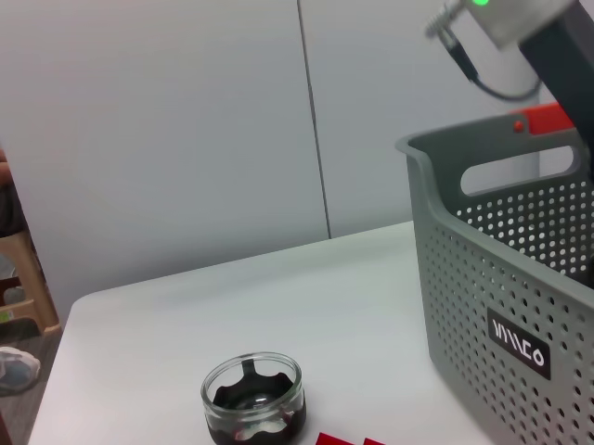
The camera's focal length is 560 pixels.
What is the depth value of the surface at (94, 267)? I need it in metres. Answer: Around 0.769 metres.
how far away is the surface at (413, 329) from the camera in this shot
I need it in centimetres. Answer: Estimated at 54.3 centimetres.
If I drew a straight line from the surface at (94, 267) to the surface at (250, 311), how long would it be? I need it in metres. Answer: approx 0.270 metres
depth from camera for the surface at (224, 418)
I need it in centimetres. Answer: Somewhere near 39.8 centimetres.
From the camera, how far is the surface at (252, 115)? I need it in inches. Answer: 28.9 inches from the camera.
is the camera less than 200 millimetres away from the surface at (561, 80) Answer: no
